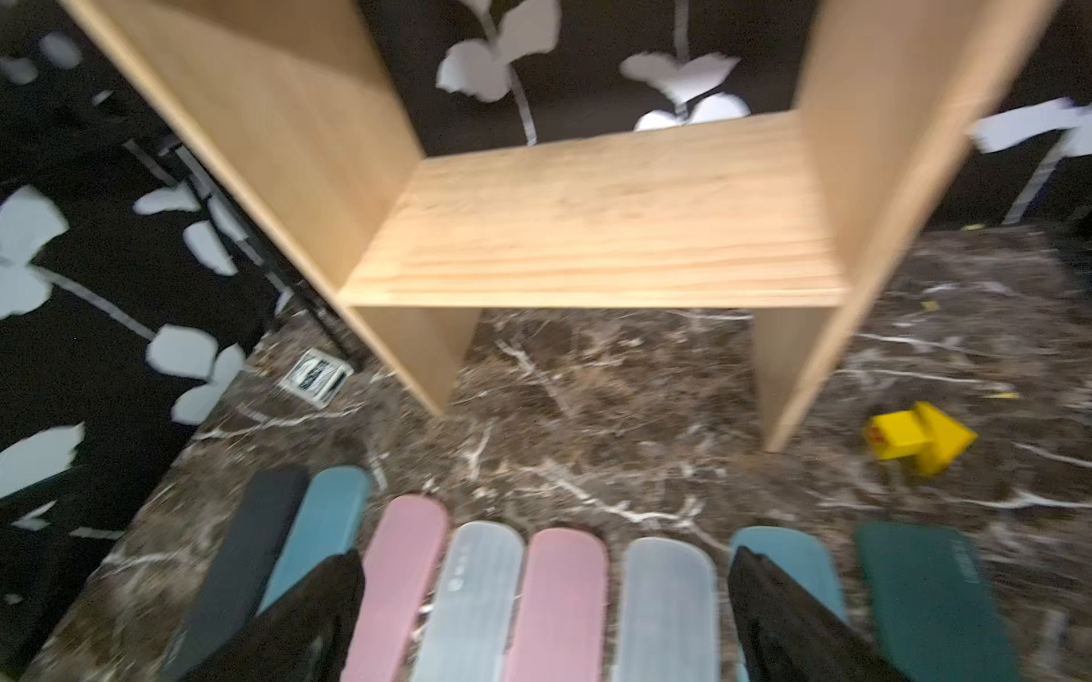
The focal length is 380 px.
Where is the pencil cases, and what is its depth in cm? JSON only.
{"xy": [562, 597], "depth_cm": 34.9}
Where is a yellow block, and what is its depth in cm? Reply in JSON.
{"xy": [915, 437], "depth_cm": 33.4}
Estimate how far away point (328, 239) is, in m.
0.318
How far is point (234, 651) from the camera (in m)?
0.063
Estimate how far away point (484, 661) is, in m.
0.338
